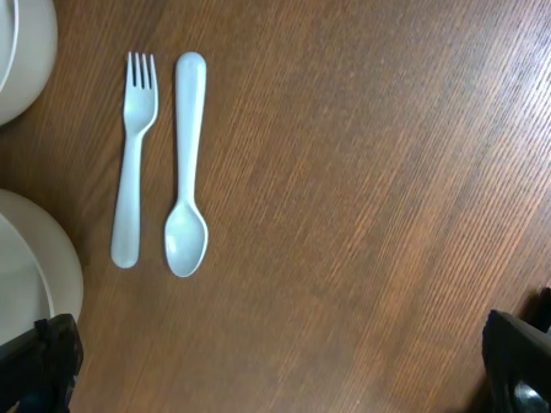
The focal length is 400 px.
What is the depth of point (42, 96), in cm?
30.3
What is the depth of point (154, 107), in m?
0.288
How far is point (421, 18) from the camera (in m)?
0.260
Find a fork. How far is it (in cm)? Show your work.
Pixel: (134, 156)
Edge pixels: (126, 268), (145, 54)
Apparent span = sqrt((145 - 126)^2 + (268 - 54)^2) = 215 px
Real span: about 16.2 cm
Depth = focal length * real span / apparent span = 400 * 16.2 / 215 = 30.1 cm
